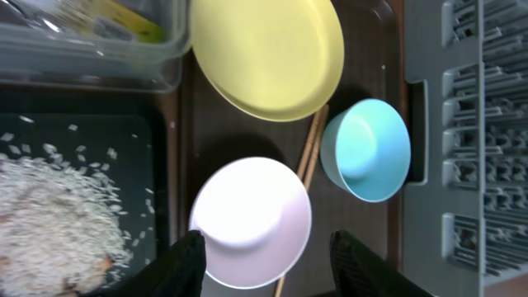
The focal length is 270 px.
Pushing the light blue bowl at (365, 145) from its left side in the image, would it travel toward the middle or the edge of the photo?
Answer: the edge
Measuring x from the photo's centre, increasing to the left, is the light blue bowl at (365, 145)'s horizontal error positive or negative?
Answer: negative
